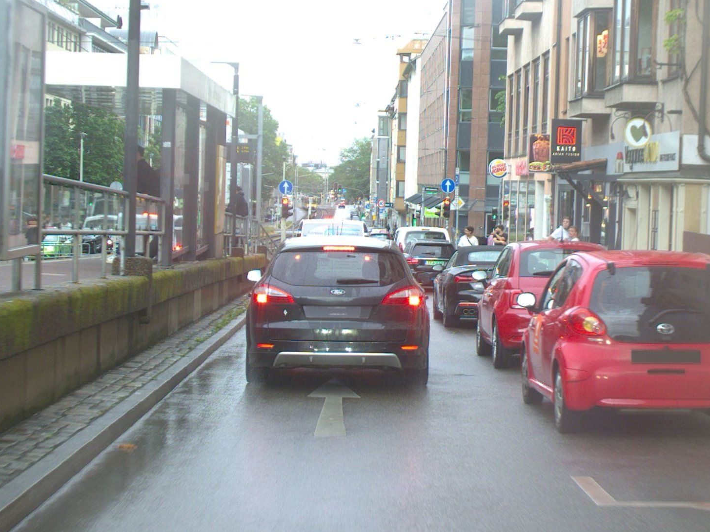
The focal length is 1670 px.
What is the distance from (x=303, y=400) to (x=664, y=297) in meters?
4.13

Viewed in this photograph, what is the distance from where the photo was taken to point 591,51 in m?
36.5

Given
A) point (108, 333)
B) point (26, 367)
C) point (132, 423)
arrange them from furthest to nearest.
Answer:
point (108, 333), point (132, 423), point (26, 367)

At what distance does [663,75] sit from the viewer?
29923 mm

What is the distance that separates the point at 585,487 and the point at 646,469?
1136 millimetres

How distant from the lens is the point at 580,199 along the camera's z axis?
135 ft

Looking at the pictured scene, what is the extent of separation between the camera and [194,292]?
71.7 feet

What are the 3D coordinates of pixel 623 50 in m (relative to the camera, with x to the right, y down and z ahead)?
(5.52, -4.40, 34.28)

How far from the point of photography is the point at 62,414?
12.6m

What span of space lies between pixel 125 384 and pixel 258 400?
1247 millimetres

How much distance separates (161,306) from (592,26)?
23.8 meters

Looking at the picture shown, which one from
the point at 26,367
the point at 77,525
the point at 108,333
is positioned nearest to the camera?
the point at 77,525

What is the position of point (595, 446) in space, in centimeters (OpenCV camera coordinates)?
(183, 137, 1271)

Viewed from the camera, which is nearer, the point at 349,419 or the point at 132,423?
the point at 132,423

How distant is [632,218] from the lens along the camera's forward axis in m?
33.9

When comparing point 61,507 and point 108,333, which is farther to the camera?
point 108,333

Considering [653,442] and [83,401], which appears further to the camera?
[83,401]

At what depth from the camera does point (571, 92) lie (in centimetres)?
4279

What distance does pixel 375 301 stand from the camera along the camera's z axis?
1535cm

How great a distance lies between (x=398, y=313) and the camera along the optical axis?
15404mm

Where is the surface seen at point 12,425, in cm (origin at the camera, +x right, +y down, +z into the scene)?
(-227, 105, 1109)

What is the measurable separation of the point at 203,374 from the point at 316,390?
2.78 m

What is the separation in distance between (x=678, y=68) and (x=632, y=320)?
1421 cm
